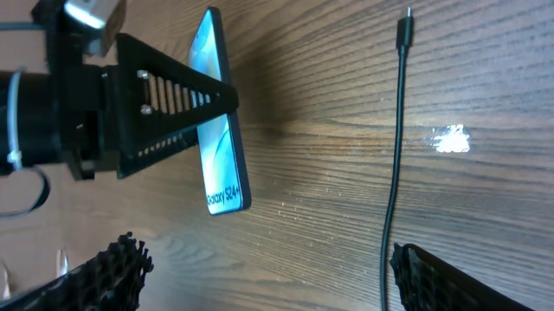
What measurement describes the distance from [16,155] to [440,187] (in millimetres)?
265

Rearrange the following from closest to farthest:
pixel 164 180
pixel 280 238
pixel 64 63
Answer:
pixel 64 63
pixel 280 238
pixel 164 180

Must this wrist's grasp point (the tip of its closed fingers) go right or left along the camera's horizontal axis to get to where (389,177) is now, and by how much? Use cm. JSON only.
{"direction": "right", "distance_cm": 9.3}

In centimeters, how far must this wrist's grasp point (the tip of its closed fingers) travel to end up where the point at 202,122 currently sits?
11.0

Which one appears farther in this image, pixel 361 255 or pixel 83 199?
pixel 83 199

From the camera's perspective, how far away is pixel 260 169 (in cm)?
30.6

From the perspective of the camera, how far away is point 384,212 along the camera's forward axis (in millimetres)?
228

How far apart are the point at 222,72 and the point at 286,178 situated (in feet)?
0.426

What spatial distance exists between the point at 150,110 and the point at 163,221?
0.323 meters

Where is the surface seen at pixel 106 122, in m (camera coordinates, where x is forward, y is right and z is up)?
(0.147, -0.089, 0.017)

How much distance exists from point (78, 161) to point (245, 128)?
18.1 centimetres

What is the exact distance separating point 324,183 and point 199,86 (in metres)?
0.143

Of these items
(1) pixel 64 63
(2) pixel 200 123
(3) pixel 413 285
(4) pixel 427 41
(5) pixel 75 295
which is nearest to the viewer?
(5) pixel 75 295

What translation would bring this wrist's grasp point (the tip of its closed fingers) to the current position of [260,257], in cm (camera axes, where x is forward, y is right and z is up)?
(22.1, -1.6, -8.1)

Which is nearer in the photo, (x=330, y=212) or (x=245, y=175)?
(x=245, y=175)

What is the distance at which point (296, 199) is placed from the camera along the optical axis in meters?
0.280

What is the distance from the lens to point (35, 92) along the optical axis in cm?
15.1

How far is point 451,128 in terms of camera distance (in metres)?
0.196

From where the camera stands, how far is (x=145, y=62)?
15.8cm

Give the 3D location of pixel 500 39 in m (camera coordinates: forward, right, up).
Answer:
(0.177, 0.144, 0.073)

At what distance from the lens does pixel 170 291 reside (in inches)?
17.07

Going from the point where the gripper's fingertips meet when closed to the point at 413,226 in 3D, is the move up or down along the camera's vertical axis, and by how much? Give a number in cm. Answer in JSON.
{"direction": "down", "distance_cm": 2.1}

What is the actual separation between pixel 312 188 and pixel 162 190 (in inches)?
10.30

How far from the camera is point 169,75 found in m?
0.168

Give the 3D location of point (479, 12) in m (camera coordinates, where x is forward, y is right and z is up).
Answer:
(0.182, 0.135, 0.093)

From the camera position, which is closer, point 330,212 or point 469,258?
point 469,258

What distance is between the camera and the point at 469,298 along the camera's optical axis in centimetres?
6.2
